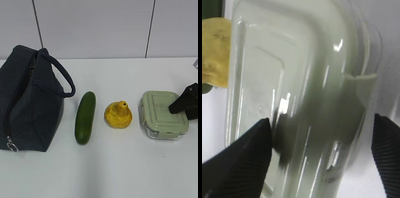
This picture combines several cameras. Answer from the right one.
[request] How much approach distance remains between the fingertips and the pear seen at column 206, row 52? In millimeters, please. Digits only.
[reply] 86
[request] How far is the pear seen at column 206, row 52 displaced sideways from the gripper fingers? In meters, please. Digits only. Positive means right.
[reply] -0.099
